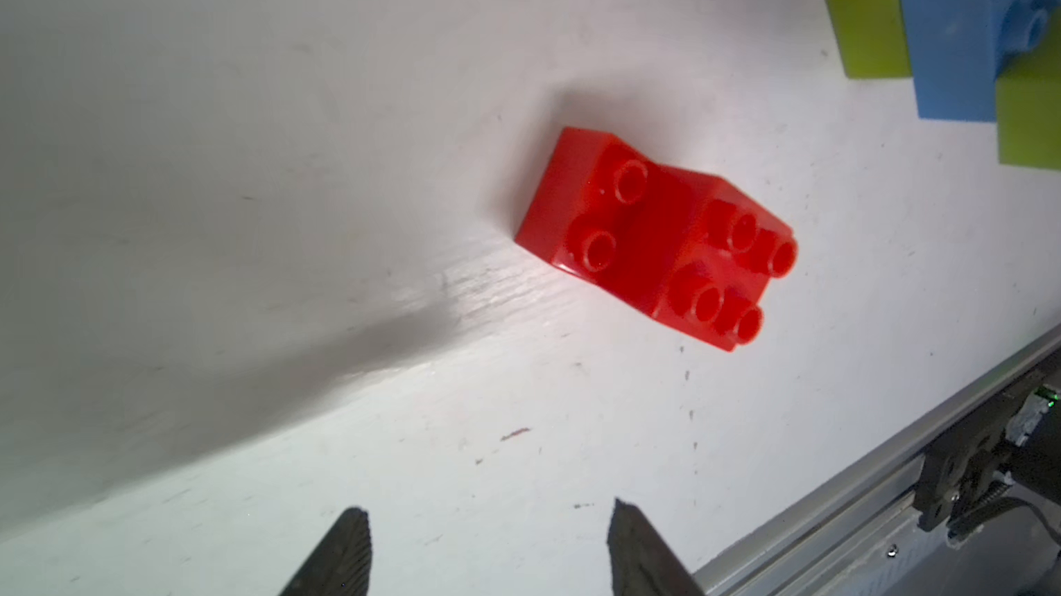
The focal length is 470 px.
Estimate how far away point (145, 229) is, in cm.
8.9
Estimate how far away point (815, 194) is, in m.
0.17
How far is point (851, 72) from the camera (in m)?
0.15
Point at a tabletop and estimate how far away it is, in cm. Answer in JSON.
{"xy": [197, 145], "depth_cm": 8.8}
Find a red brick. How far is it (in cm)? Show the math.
Location: (650, 238)
Opposite edges: (542, 176), (766, 288)
Span in the image = sqrt((766 - 542)^2 + (288 - 176)^2) = 250 px
Physical span: about 6.1 cm
Distance = focal length * physical span / span in the image = 470 * 6.1 / 250 = 11.5 cm
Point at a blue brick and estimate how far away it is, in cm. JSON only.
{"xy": [946, 1], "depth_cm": 12.0}
